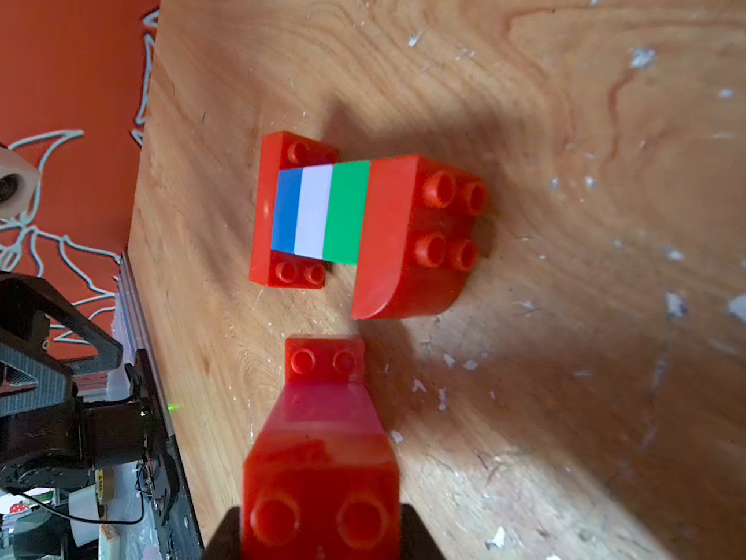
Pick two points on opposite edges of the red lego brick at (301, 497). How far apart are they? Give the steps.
Physical span ≈ 3.1 cm
Edges: (242, 497), (398, 498)
Span in the image = sqrt((398 - 242)^2 + (498 - 497)^2) = 156 px
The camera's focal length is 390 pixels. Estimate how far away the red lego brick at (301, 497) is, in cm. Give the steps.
Distance from the camera = focal length * physical span / span in the image = 390 * 3.1 / 156 = 7.8 cm
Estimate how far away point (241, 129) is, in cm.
27.4
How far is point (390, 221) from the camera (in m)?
0.12
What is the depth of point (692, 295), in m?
0.09
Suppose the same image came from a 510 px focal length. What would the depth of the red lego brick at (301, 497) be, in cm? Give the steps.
Distance from the camera = focal length * physical span / span in the image = 510 * 3.1 / 156 = 10.1 cm
